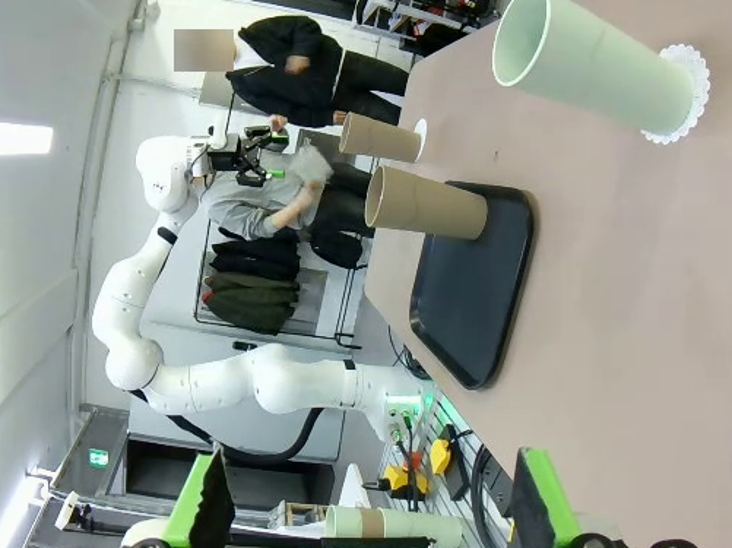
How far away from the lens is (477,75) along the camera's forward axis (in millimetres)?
845

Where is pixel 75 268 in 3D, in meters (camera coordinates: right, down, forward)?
(-2.406, -0.084, 3.951)

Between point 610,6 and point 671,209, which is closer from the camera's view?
point 671,209

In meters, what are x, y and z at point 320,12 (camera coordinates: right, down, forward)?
(-0.375, -2.234, 4.141)

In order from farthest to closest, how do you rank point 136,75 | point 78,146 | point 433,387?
point 136,75 > point 78,146 > point 433,387

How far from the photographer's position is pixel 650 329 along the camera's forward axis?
1.294ft

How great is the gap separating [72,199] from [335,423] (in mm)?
3106

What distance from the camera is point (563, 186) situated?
0.558 metres

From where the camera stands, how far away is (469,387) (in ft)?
2.169

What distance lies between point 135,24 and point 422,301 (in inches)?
163.95

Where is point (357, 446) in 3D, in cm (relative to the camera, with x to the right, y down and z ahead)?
(-7.2, 144.3, 429.1)

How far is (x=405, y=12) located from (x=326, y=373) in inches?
103.84

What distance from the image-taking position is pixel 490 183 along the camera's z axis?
743mm

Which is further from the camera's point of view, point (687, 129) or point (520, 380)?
point (520, 380)

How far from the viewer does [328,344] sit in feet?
15.964

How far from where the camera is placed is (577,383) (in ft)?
1.563

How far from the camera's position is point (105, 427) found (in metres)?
4.481

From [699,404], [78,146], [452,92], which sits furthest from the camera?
[78,146]

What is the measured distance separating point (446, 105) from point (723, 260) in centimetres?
71.9

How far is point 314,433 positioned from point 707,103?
489.4cm

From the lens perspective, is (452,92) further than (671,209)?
Yes

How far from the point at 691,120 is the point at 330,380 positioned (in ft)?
2.998

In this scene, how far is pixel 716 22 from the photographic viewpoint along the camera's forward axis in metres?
0.342
